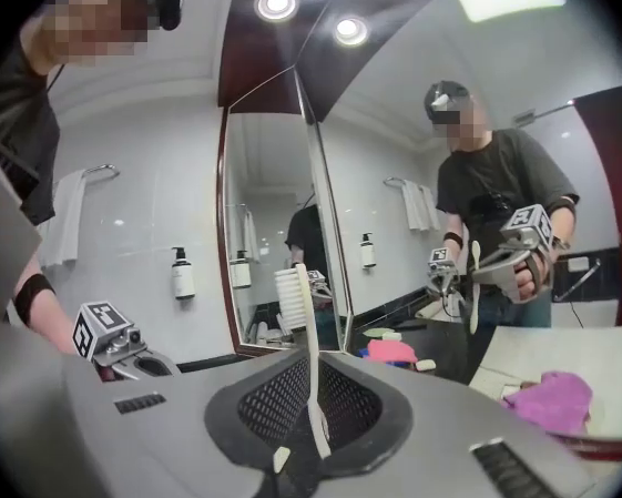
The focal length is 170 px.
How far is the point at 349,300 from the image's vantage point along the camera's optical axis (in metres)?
0.733

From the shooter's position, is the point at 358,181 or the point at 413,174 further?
the point at 413,174

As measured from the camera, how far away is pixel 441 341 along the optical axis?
47.4cm

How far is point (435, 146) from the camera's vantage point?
1.226m

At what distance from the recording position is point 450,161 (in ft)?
1.911

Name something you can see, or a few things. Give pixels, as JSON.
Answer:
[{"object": "white toothbrush", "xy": [314, 368]}]

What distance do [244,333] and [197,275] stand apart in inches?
10.28

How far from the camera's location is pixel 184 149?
544 mm

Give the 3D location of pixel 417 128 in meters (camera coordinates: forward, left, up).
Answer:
(1.122, -0.890, 1.061)

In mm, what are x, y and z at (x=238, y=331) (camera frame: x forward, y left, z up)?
(508, 252, -279)

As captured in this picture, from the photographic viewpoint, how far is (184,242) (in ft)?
1.653

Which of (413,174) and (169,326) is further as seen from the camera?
(413,174)

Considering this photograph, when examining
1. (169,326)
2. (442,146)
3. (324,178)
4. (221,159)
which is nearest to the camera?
(169,326)

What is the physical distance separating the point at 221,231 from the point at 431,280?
761 millimetres

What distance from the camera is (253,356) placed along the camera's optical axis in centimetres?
46.9

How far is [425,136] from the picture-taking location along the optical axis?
120.5 centimetres

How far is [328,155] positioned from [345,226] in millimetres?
403

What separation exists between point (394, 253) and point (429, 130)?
4.075ft
